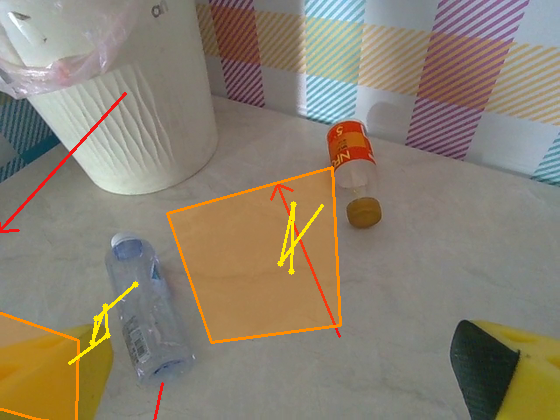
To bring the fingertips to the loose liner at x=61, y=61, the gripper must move 21.6 cm to the left, 5.6 cm up and 30.1 cm forward.
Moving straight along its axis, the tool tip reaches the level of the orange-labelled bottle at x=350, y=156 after 35.9 cm.
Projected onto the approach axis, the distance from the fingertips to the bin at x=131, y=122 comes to 35.3 cm.
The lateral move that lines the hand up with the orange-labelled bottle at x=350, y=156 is 9.2 cm to the right.
